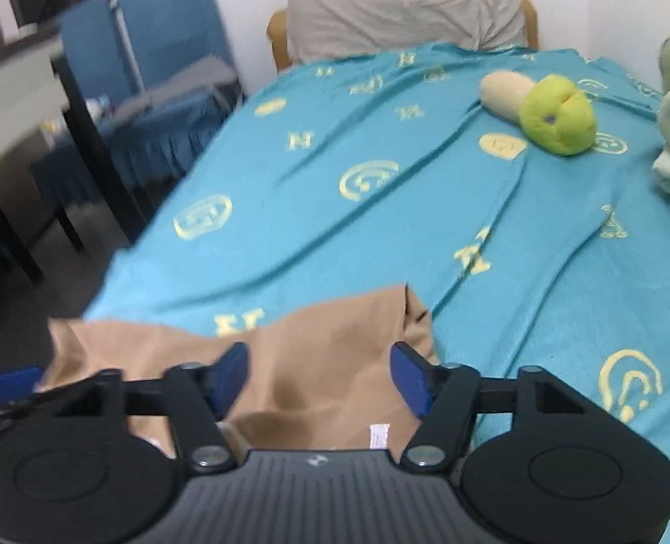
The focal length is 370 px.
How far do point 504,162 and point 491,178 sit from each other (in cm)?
4.3

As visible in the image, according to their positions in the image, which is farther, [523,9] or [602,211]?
[523,9]

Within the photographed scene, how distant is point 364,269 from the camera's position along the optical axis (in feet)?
1.017

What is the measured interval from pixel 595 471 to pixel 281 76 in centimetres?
91.2

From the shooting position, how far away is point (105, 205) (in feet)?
4.975

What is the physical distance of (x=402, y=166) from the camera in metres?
0.417

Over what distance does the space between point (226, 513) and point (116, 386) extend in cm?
4.9

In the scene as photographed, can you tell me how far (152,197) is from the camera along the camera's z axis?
116.0 cm

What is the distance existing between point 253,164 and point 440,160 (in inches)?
10.25

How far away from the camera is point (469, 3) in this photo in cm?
75.7

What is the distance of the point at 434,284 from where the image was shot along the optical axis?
0.278m

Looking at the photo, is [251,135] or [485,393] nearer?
[485,393]

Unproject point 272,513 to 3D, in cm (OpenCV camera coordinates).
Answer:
(-0.9, 3.5, 4.4)

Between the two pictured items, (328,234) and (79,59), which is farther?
(79,59)

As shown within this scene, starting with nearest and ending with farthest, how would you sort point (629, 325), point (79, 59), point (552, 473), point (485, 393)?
point (552, 473), point (485, 393), point (629, 325), point (79, 59)

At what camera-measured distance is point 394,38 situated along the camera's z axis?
0.836m

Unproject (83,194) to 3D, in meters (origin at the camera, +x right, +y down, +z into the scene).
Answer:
(-0.905, -0.276, 1.082)

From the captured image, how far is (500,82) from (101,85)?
1.460 m

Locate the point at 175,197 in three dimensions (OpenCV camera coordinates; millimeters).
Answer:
(-236, -111, 505)

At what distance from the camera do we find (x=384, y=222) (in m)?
0.350

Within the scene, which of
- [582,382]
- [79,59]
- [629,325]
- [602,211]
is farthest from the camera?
[79,59]

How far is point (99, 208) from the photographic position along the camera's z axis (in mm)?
1514

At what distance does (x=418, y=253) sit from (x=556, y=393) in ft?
0.781
